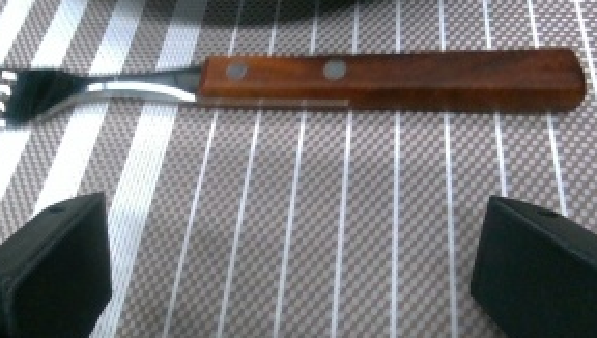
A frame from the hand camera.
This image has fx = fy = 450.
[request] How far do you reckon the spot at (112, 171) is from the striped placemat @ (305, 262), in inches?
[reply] 2.4
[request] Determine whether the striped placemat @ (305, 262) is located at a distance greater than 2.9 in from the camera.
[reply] Yes
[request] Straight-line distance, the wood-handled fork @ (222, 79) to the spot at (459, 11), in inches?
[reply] 3.0
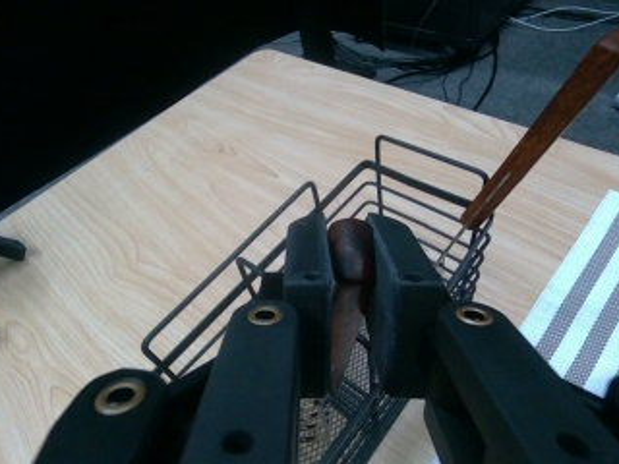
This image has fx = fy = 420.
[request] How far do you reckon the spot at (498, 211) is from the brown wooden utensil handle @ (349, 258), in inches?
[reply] 12.5
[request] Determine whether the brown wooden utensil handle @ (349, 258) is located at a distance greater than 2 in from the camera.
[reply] Yes
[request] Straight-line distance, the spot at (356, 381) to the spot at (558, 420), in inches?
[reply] 9.9
